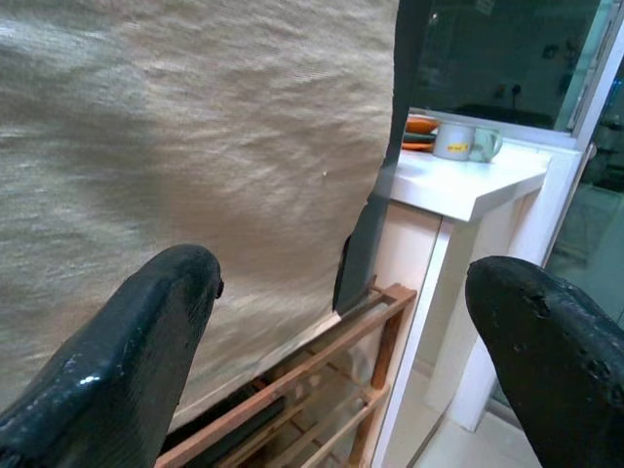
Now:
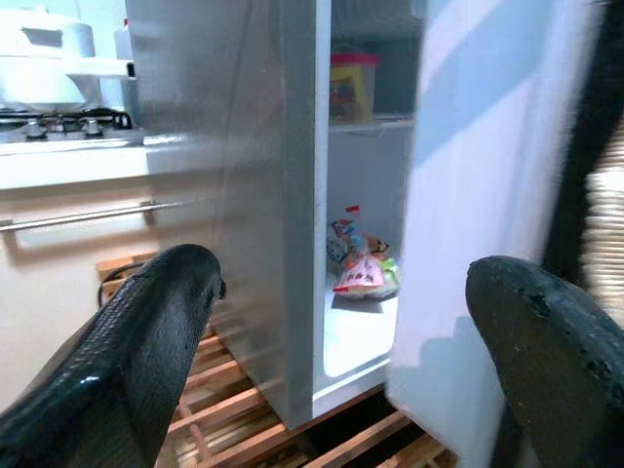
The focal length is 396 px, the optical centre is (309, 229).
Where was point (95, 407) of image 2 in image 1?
on the gripper
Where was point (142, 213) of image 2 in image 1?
out of view
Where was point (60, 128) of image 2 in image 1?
out of view
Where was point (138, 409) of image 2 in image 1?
on the gripper
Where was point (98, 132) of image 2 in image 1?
out of view
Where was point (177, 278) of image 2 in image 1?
on the gripper
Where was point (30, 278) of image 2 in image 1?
out of view
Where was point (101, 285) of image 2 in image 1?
out of view
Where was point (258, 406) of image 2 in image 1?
out of view
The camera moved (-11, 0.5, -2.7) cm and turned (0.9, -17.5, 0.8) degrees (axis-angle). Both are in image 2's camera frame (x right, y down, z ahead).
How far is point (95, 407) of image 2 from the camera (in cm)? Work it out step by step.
Match in image 1: it moves with the camera, so can't triangulate
Estimated depth ~ 5.5 cm
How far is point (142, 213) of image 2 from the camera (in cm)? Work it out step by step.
Match in image 1: out of view, so can't triangulate
Estimated depth ~ 62.8 cm
